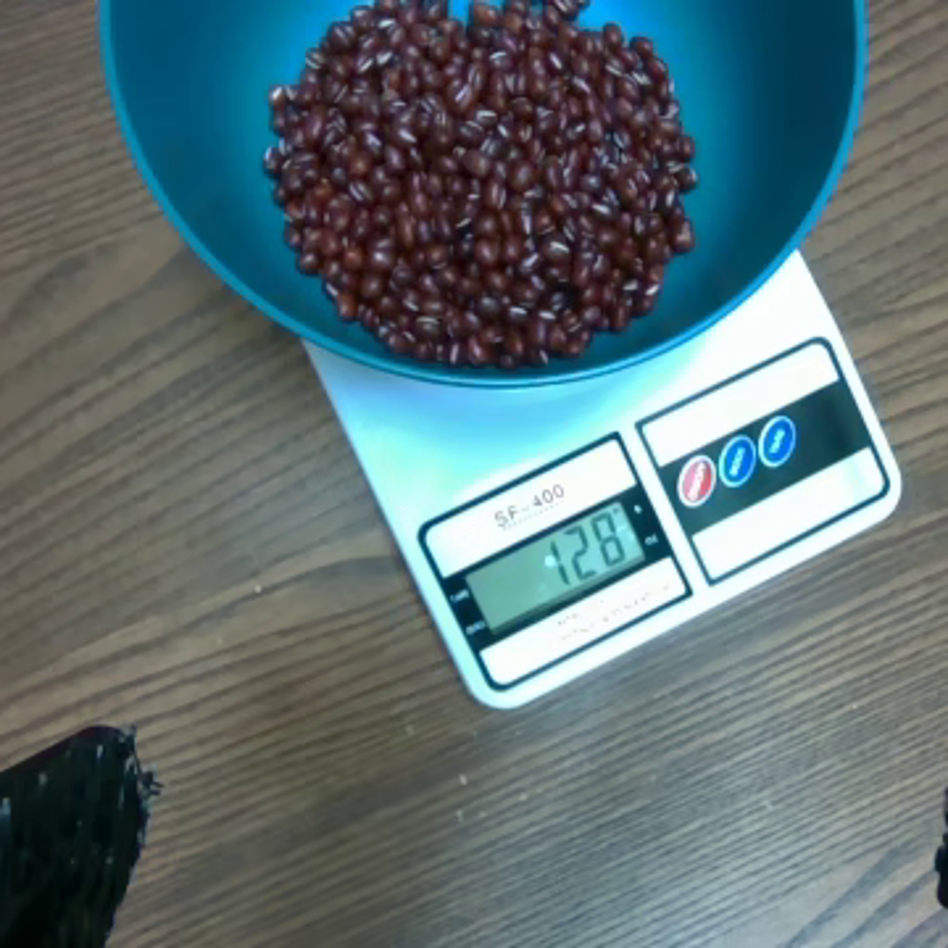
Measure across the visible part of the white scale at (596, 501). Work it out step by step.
True size: about 15.1 cm
Edges: (396, 535), (836, 331)
Size in pixels = sqrt((836 - 396)^2 + (535 - 331)^2) = 485 px
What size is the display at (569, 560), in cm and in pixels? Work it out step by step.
True size: about 5.2 cm
Edges: (478, 602), (634, 531)
Size in pixels = sqrt((634 - 478)^2 + (602 - 531)^2) = 171 px
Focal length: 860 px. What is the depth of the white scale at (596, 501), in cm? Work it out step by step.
Depth = focal length * true size / size in pixels = 860 * 15.1 / 485 = 26.8 cm
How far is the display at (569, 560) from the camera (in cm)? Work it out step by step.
Depth = focal length * true size / size in pixels = 860 * 5.2 / 171 = 26.2 cm
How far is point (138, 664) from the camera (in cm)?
26.3
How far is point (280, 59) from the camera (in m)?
0.240
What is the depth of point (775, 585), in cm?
28.2
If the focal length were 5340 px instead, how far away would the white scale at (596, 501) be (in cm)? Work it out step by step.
Depth = focal length * true size / size in pixels = 5340 * 15.1 / 485 = 166.3 cm
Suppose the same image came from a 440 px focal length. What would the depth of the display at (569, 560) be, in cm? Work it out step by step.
Depth = focal length * true size / size in pixels = 440 * 5.2 / 171 = 13.4 cm
